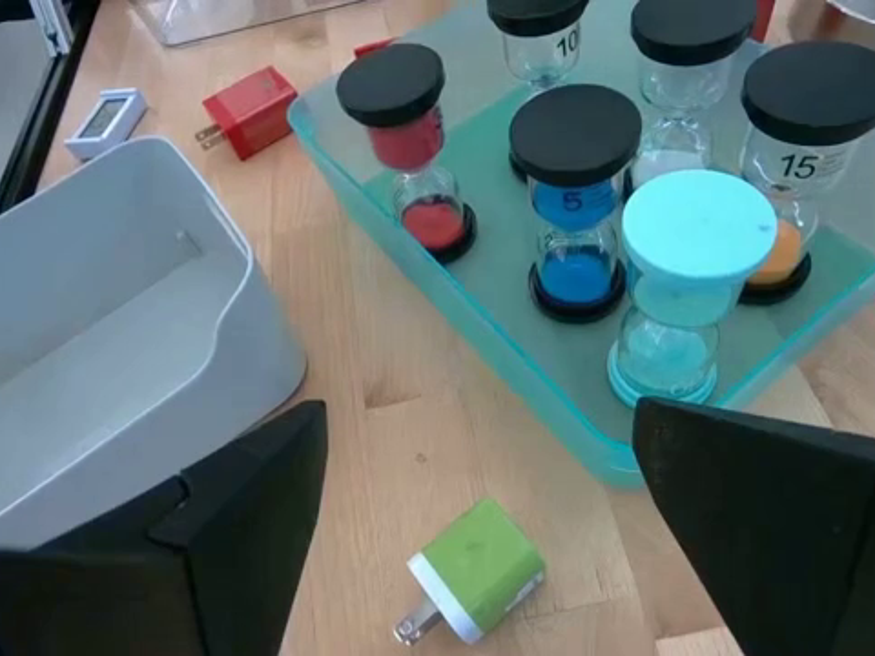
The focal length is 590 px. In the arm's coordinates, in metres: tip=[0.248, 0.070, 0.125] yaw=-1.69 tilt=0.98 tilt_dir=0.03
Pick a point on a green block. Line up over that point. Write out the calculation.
Green block: at (473, 569)
Where the gripper would land: (538, 564)
Gap right in the picture: about -0.022 m
Gap up in the picture: about -0.001 m
Picture right, in the arm's axes = (cos(yaw), sin(yaw)) = (cos(-1.69), sin(-1.69)) = (-0.119, -0.993)
Picture up, in the arm's axes = (-sin(yaw), cos(yaw)) = (0.993, -0.119)
Move = gap right * picture right + gap up * picture up = -0.022 * (-0.119, -0.993) + (-0.001) * (0.993, -0.119) = (0.002, 0.022) m
New position = tip + move = (0.248, 0.070) + (0.002, 0.022) = (0.250, 0.092) m
Distance to move = sqrt(0.002^2 + 0.022^2) = 0.022 m
Already lined up (within 0.02 m)? 0.022 >= 0.02, so no
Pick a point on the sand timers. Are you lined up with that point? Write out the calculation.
Sand timers: at (691, 274)
Where the gripper would land: (538, 564)
Gap right in the picture: about 0.055 m
Gap up in the picture: about 0.062 m
Picture right, in the arm's axes = (cos(yaw), sin(yaw)) = (cos(-1.69), sin(-1.69)) = (-0.119, -0.993)
Picture up, in the arm's axes = (-sin(yaw), cos(yaw)) = (0.993, -0.119)
Move = gap right * picture right + gap up * picture up = 0.055 * (-0.119, -0.993) + 0.062 * (0.993, -0.119) = (0.055, -0.062) m
New position = tip + move = (0.248, 0.070) + (0.055, -0.062) = (0.303, 0.008) m
Distance to move = sqrt(0.055^2 + (-0.062)^2) = 0.083 m
Lined up (within 0.02 m)? 0.083 >= 0.02, so no
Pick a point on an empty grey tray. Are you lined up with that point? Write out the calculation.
Empty grey tray: at (53, 394)
Where the gripper would land: (538, 564)
Gap right in the picture: about -0.254 m
Gap up in the picture: about 0.105 m
Picture right, in the arm's axes = (cos(yaw), sin(yaw)) = (cos(-1.69), sin(-1.69)) = (-0.119, -0.993)
Picture up, in the arm's axes = (-sin(yaw), cos(yaw)) = (0.993, -0.119)
Move = gap right * picture right + gap up * picture up = -0.254 * (-0.119, -0.993) + 0.105 * (0.993, -0.119) = (0.134, 0.240) m
New position = tip + move = (0.248, 0.070) + (0.134, 0.240) = (0.382, 0.310) m
Distance to move = sqrt(0.134^2 + 0.240^2) = 0.275 m
Lined up (within 0.02 m)? 0.275 >= 0.02, so no
